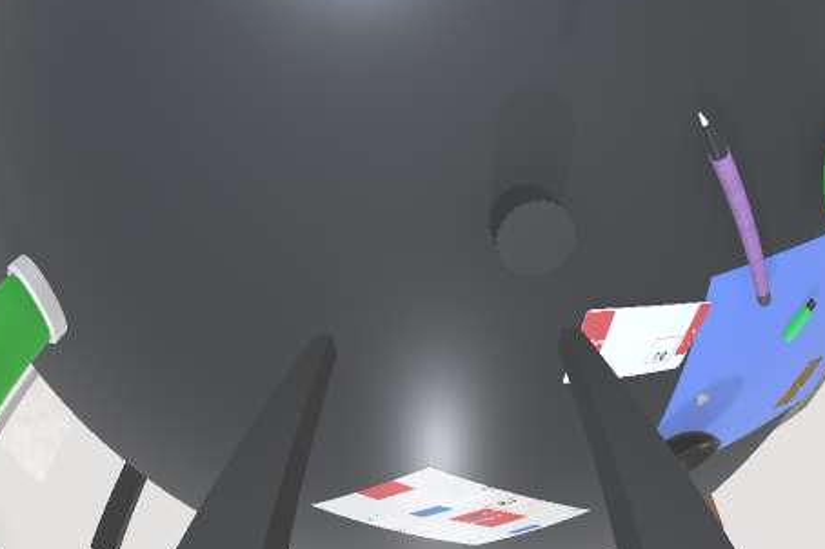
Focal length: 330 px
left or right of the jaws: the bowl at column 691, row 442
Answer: right
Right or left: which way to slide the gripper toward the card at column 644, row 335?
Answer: right
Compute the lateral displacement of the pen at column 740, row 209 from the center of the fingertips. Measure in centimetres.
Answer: right 13.5 cm
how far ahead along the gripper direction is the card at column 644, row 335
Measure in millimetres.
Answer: around 42 mm
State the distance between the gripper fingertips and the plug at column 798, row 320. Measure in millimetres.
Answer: around 293 mm
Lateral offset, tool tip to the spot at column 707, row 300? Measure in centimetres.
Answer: right 14.9 cm
